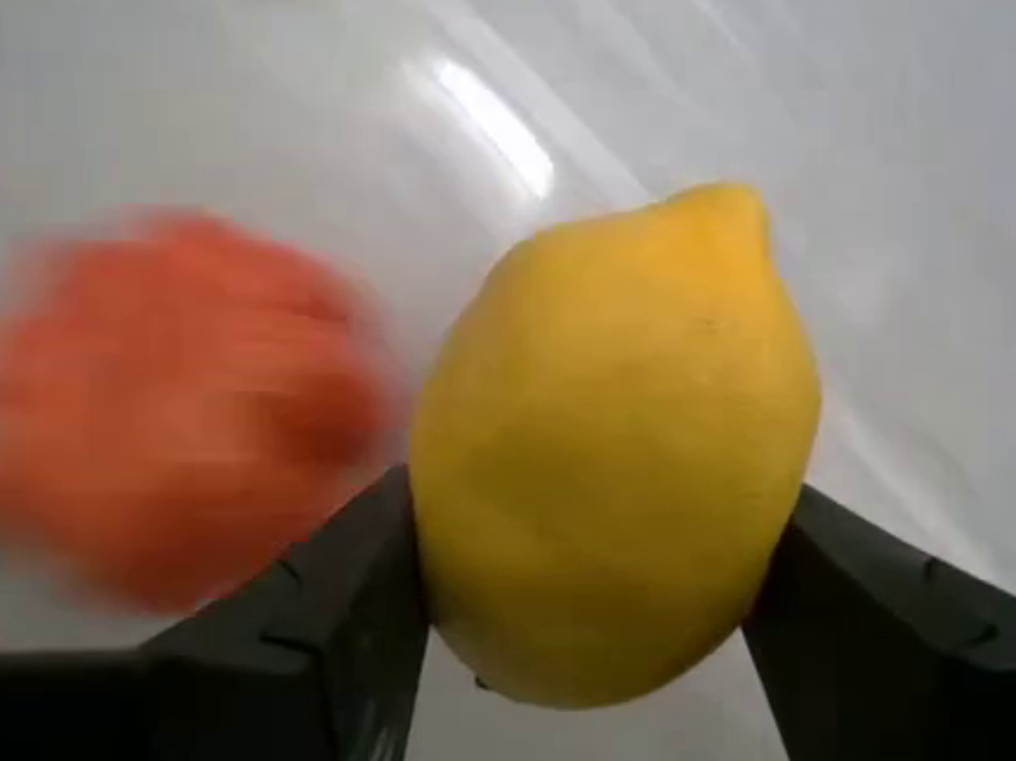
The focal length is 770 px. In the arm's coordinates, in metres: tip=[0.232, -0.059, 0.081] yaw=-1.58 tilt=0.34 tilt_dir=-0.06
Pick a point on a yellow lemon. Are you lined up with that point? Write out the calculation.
Yellow lemon: at (616, 448)
Going straight down, the gripper lands at: (573, 495)
Gap right in the picture ≈ 0.001 m
Gap up in the picture ≈ 0.011 m
Picture right, in the arm's axes = (cos(yaw), sin(yaw)) = (cos(-1.58), sin(-1.58)) = (-0.009, -1.000)
Picture up, in the arm's axes = (-sin(yaw), cos(yaw)) = (1.000, -0.009)
Move = gap right × picture right + gap up × picture up = 0.001 × (-0.009, -1.000) + 0.011 × (1.000, -0.009) = (0.011, -0.001) m
New position = tip + move = (0.232, -0.059) + (0.011, -0.001) = (0.243, -0.060) m
Distance to move = √(0.011² + (-0.001)²) = 0.011 m
Lined up (within 0.02 m)? 0.011 < 0.02, so yes
